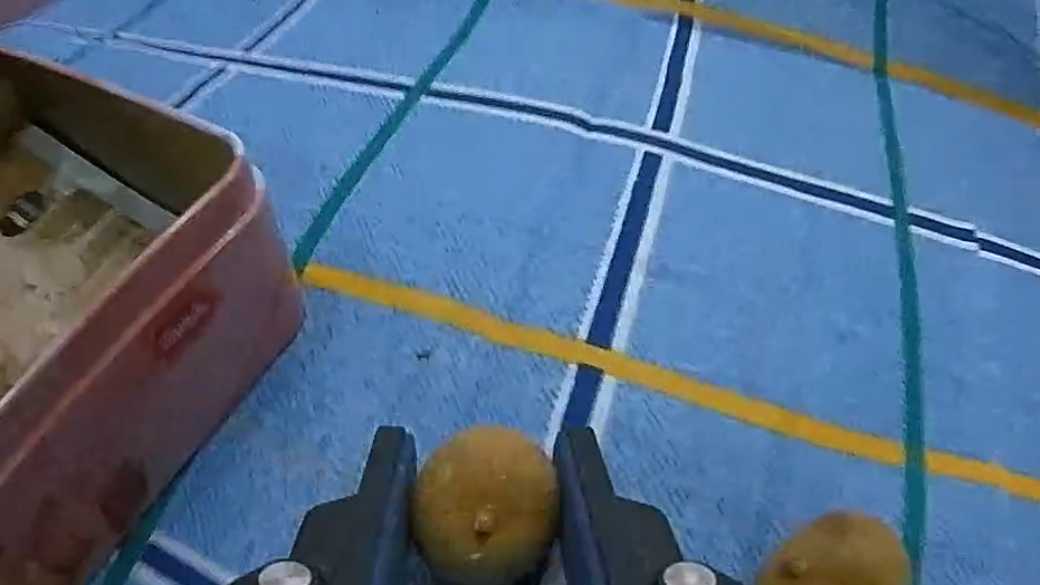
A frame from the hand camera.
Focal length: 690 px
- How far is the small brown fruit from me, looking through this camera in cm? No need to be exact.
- About 10 cm from the camera.
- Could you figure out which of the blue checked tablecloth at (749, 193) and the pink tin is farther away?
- The blue checked tablecloth, by depth.
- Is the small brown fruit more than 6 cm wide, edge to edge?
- No
